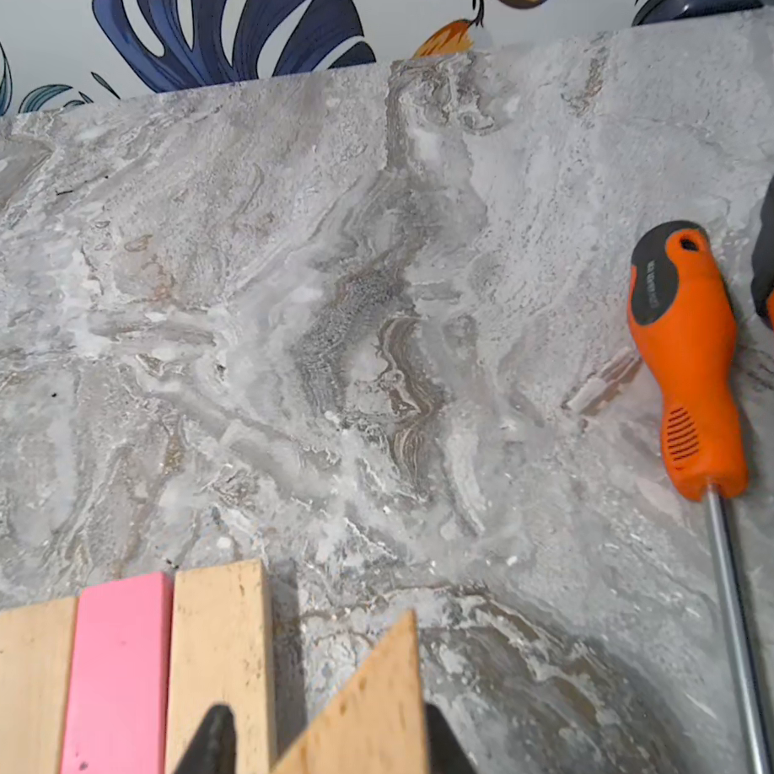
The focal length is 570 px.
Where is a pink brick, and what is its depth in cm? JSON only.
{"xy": [112, 762], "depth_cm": 15.2}
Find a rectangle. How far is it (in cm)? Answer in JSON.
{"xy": [17, 728], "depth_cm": 16.1}
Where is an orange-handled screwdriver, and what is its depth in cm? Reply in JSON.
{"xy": [680, 313], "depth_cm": 19.9}
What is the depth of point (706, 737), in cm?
15.2
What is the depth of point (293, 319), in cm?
26.0
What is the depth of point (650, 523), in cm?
18.7
